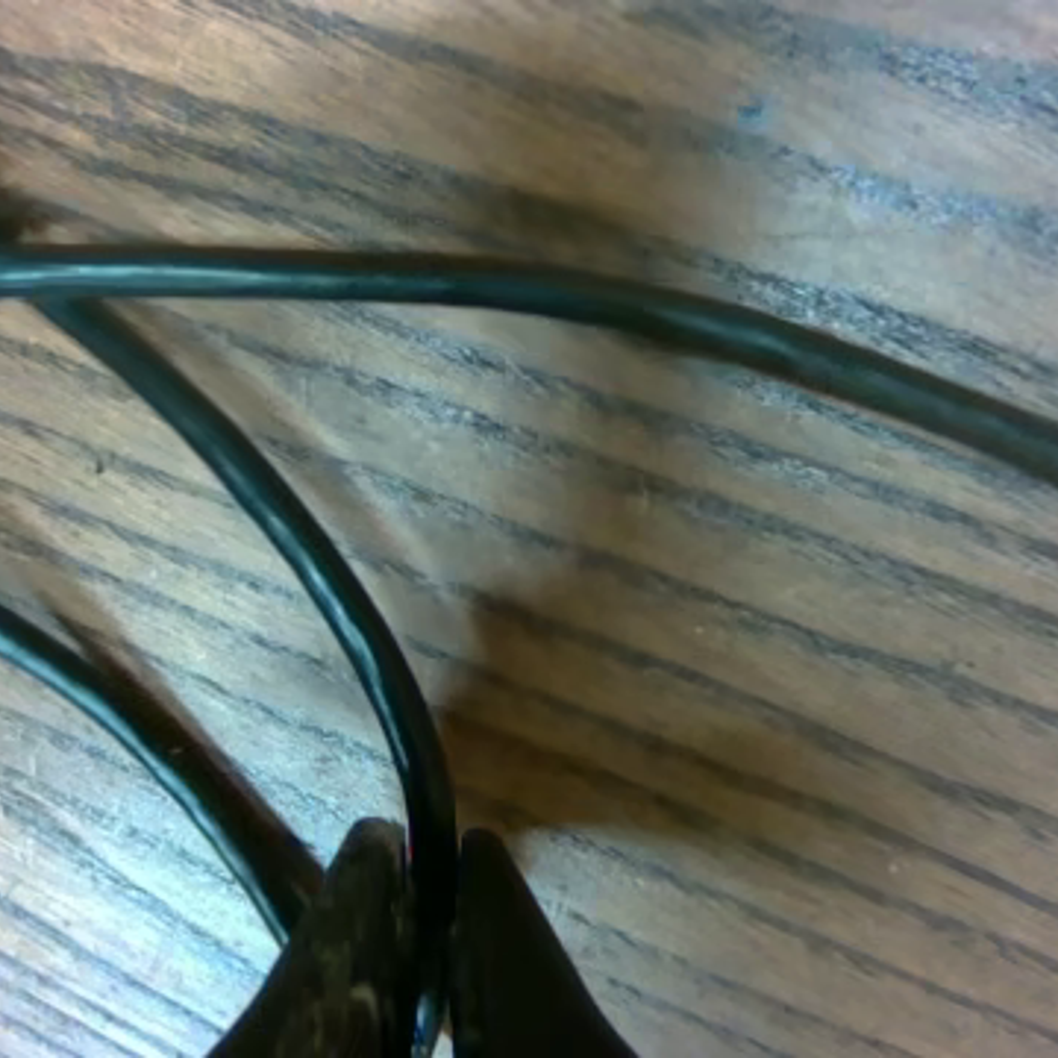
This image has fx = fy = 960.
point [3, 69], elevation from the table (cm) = 0.0
